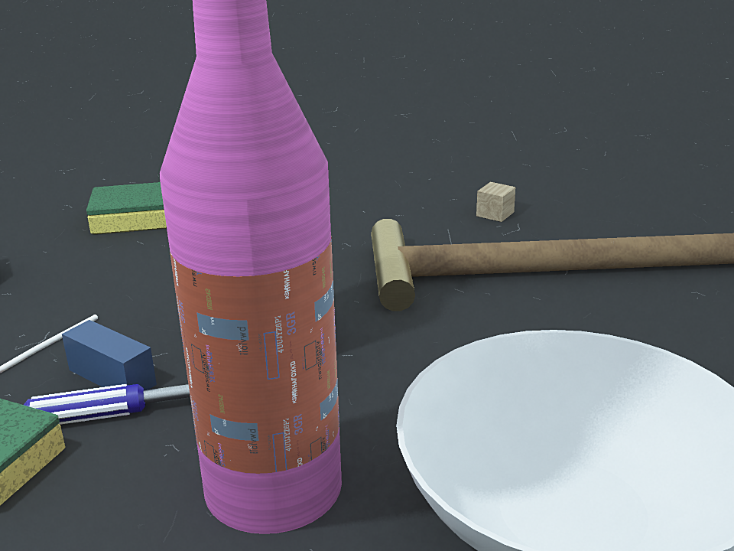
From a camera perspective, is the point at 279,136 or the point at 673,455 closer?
the point at 279,136

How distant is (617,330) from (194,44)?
1038 mm

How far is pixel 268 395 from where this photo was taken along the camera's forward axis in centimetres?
40.7

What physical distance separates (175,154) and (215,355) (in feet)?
0.31

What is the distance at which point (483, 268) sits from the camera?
0.68 metres

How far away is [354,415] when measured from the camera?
1.750 ft

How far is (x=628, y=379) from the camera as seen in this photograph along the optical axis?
497 millimetres

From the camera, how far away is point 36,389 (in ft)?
1.85

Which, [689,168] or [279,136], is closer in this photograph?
[279,136]

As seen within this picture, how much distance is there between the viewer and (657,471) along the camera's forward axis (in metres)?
0.47

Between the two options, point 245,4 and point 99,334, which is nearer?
point 245,4

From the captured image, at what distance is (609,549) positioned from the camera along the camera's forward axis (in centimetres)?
42.7

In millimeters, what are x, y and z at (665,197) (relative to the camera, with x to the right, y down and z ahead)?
(285, -75, 828)

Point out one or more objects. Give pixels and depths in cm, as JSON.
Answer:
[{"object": "block", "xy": [495, 201], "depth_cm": 77.8}, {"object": "sponge", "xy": [126, 208], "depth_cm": 76.9}]

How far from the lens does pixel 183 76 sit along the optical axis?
125.9 centimetres

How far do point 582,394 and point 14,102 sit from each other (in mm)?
931

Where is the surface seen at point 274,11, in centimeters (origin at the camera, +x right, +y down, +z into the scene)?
(-17.8, -50.9, 167.1)

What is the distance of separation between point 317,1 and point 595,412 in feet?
4.67
